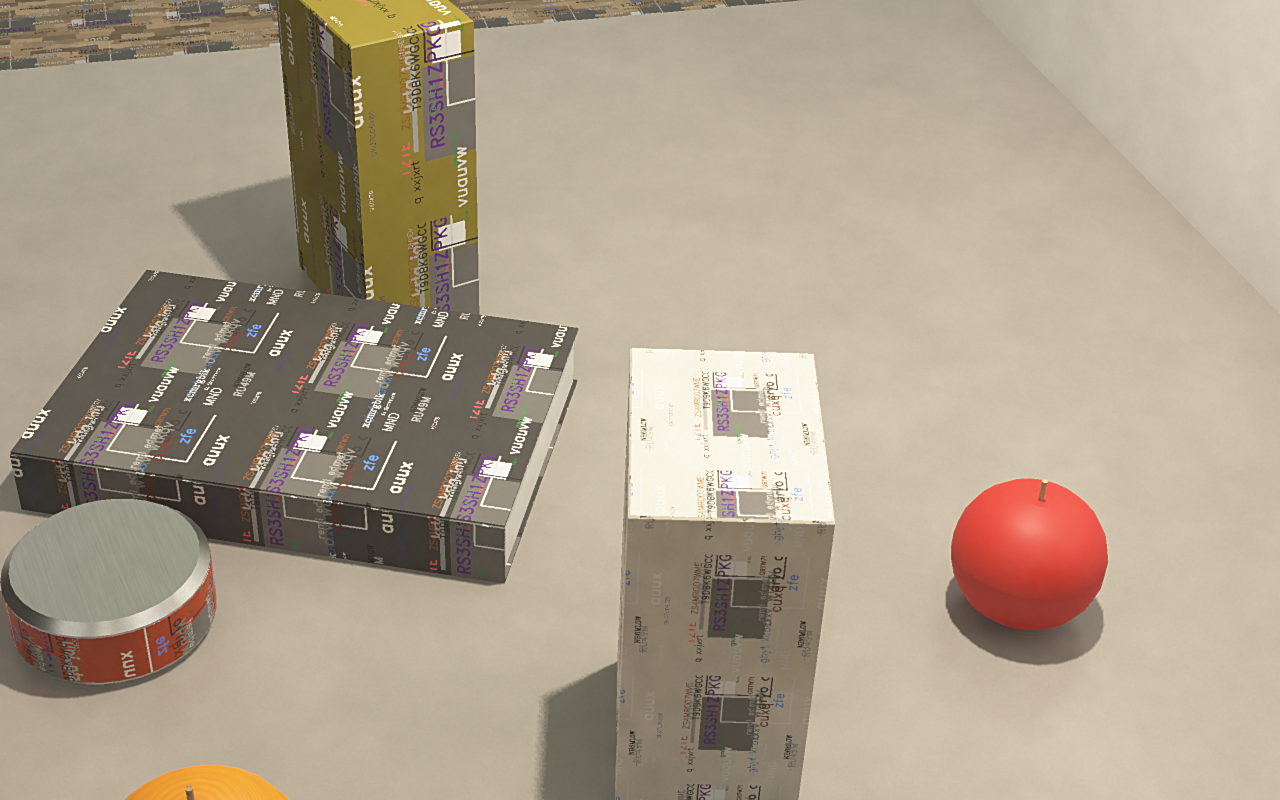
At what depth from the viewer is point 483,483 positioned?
80.9 centimetres

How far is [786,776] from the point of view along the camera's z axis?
0.67 m

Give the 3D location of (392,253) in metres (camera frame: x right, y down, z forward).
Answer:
(-0.125, -0.074, 0.917)

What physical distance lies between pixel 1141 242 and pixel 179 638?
603 mm

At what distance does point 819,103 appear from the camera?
1.18 metres

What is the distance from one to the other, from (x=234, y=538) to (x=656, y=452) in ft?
0.91

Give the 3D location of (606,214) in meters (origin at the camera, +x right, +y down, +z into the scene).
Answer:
(-0.020, -0.108, 1.061)

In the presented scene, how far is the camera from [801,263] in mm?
1026

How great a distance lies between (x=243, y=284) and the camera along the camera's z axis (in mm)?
929

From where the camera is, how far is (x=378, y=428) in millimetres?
838

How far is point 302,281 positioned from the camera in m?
0.99

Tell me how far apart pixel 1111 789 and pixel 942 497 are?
184 mm

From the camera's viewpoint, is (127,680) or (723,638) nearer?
(723,638)

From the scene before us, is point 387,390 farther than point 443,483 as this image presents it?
Yes

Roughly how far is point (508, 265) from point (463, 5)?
2.16 metres

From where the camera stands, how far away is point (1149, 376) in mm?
951

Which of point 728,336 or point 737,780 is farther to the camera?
point 728,336
